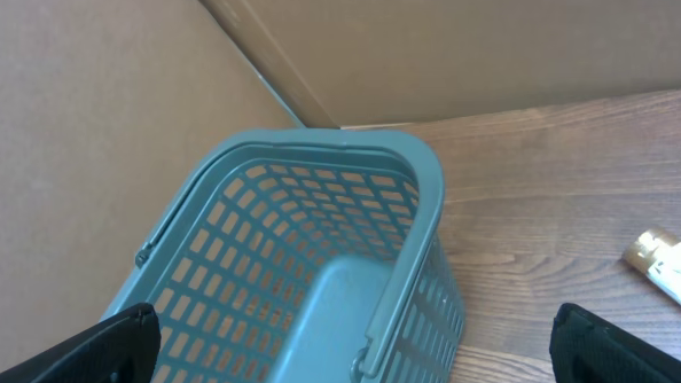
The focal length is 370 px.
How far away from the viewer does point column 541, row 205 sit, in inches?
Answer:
19.4 in.
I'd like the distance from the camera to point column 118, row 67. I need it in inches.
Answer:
22.1 in.
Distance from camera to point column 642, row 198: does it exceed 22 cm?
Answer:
Yes.
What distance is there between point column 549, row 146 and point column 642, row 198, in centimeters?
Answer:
13.6 cm.
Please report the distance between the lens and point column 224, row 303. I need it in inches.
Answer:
18.1 in.
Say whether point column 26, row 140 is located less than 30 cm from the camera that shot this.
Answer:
No.
